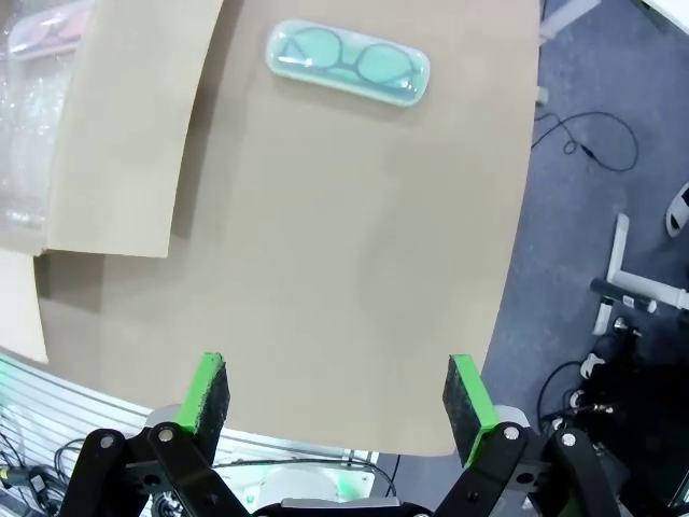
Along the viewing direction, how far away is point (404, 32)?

361 mm

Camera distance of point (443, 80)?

371 mm

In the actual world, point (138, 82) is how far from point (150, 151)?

69 mm

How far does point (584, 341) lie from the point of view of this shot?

1364 mm

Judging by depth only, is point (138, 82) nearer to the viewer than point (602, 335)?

yep

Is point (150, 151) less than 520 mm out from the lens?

yep

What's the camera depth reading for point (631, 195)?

1289 mm

